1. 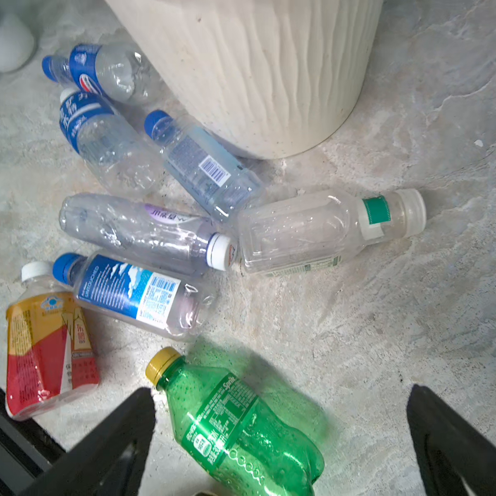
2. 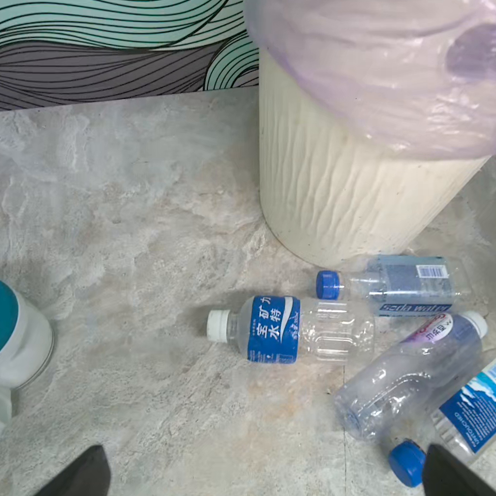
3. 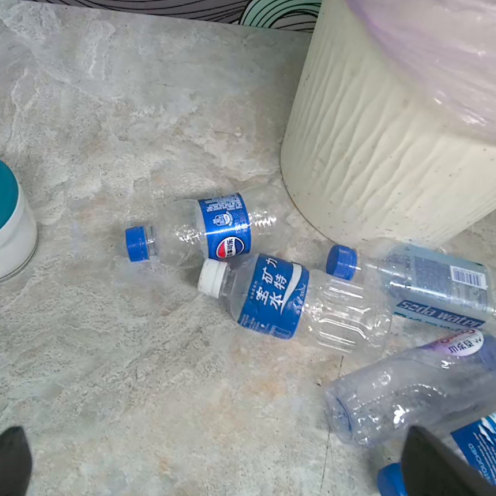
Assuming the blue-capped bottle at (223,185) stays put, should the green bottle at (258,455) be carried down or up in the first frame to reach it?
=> up
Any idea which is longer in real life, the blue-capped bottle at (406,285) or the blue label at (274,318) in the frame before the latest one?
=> the blue-capped bottle
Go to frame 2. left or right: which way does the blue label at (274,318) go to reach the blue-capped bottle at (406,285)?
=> right
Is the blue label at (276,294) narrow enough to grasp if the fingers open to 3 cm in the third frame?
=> nope
